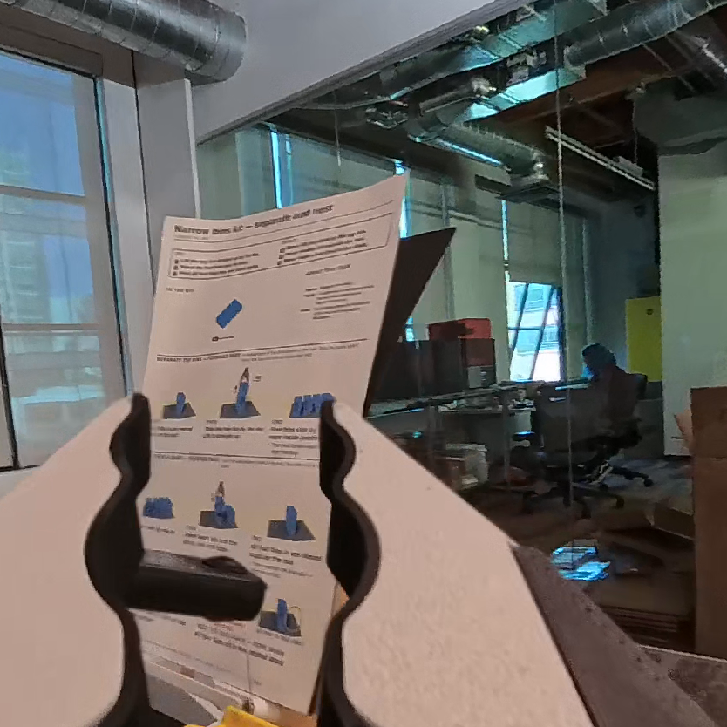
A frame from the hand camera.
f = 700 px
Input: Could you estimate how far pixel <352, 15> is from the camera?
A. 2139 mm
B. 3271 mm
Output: B.
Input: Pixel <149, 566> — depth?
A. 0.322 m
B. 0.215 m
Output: A.
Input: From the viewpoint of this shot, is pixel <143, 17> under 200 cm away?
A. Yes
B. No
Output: B.
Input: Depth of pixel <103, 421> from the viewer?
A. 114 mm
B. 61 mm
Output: A.
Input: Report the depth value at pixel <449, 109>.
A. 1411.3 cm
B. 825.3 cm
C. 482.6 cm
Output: C.
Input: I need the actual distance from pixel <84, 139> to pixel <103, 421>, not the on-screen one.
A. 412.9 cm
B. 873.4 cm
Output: A.
